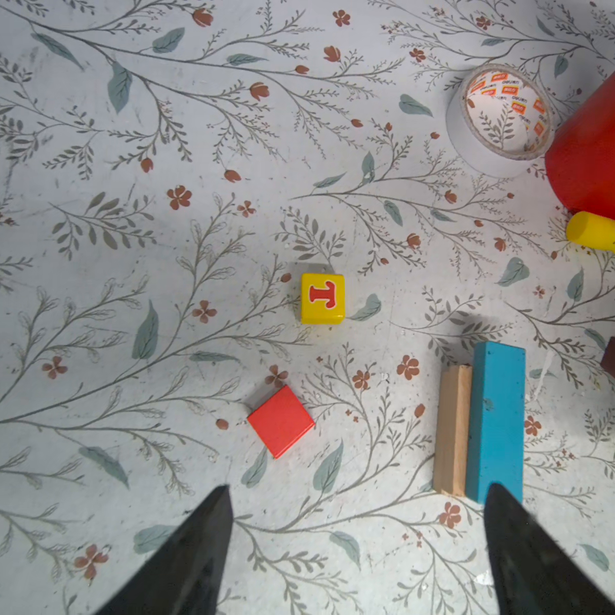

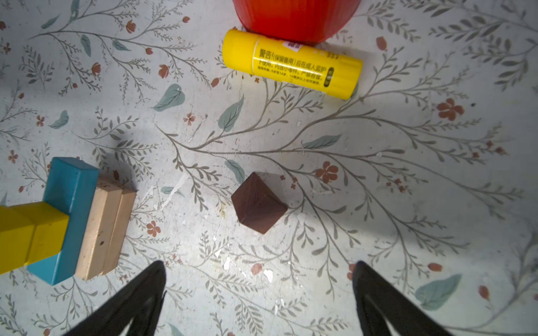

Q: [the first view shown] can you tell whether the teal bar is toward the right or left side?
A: right
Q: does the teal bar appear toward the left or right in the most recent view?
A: left
